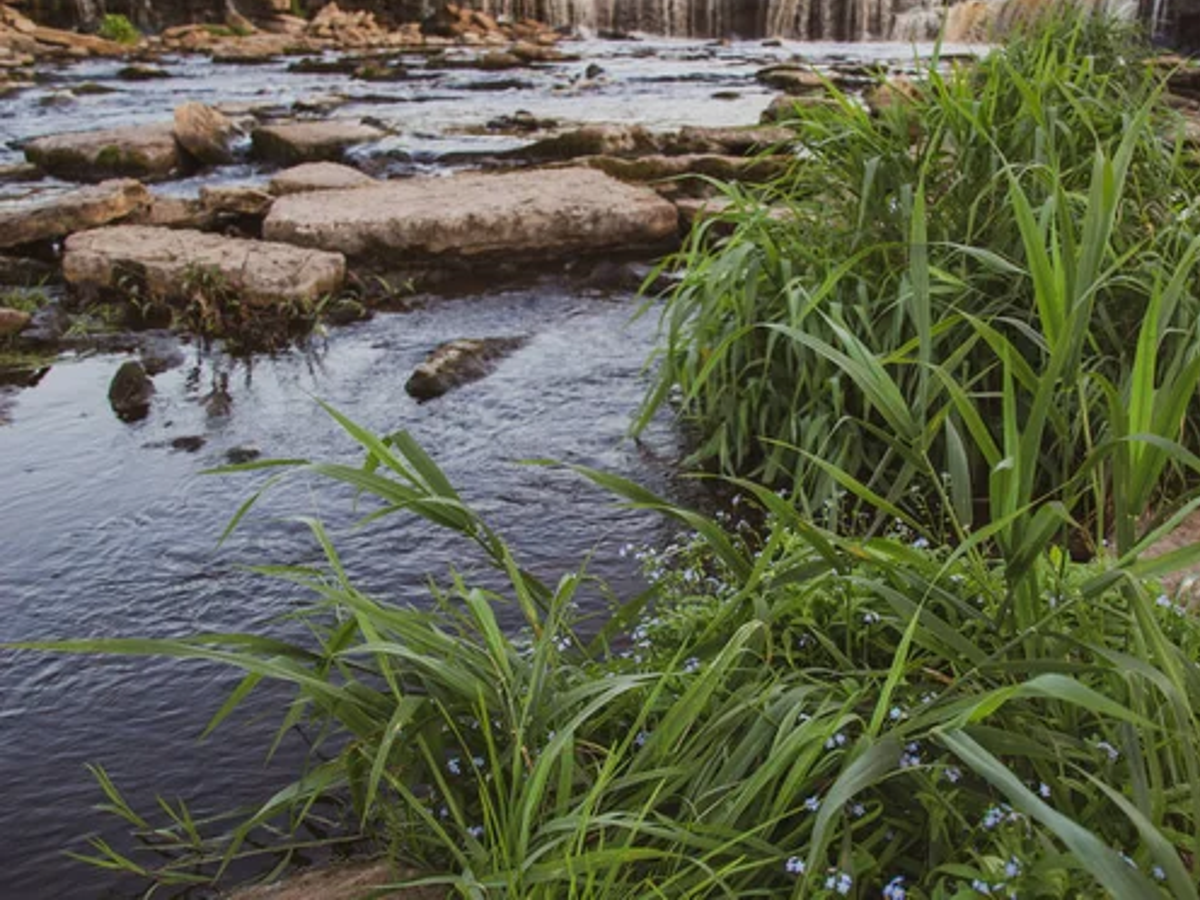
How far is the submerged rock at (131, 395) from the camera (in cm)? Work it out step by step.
Opposite edges: (130, 360), (130, 422)
True span ≈ 23.1 cm
Span in pixels = 422 − 360 = 62 px
Focal length ≈ 1060 px
Depth = focal length × true span / span in pixels = 1060 × 23.1 / 62 = 394.9 cm
